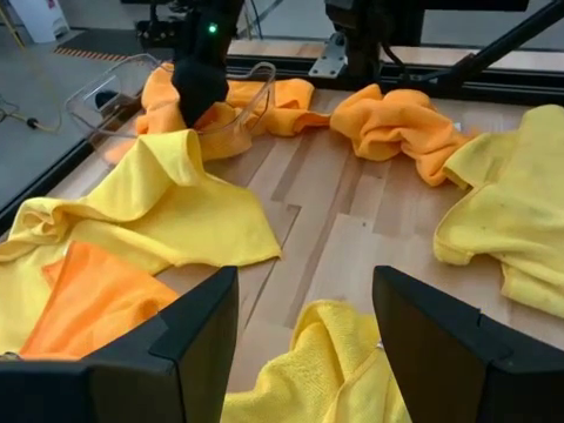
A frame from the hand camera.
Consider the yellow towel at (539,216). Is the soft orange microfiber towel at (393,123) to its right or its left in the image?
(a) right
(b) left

b

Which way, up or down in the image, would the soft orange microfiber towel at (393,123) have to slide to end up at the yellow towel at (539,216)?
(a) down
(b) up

a

